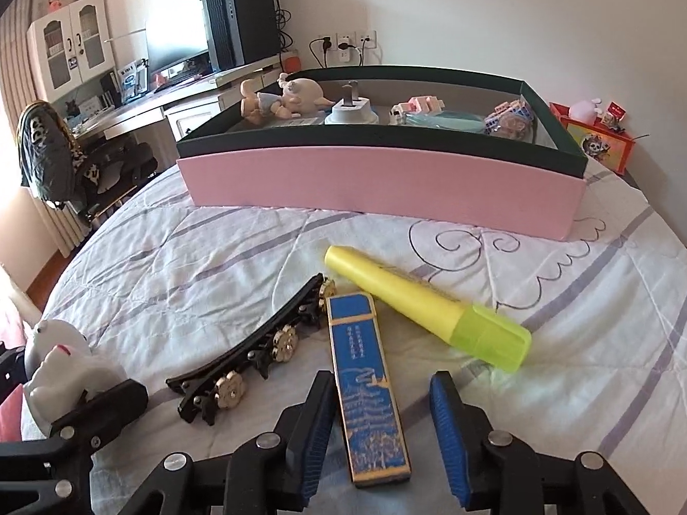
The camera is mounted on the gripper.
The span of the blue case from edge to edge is 2 centimeters.
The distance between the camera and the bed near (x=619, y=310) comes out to 14 centimeters.
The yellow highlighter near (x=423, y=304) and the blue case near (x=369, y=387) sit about 4 centimeters from each other.
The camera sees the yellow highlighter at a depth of 13 centimeters.
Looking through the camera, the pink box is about 19 centimeters away.
